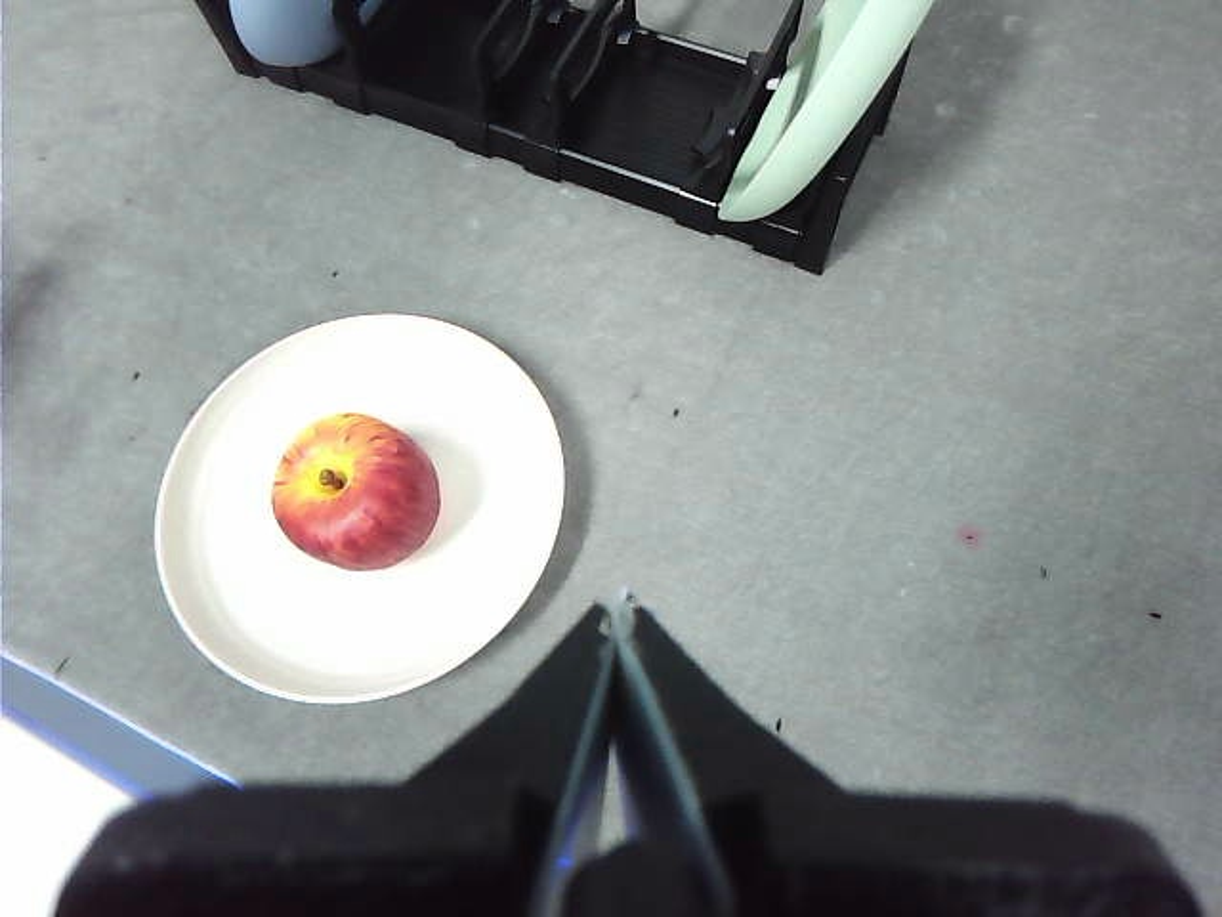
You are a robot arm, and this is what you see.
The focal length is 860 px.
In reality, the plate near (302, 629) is twenty centimetres wide.
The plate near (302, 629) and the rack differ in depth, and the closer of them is the plate.
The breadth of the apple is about seven centimetres.
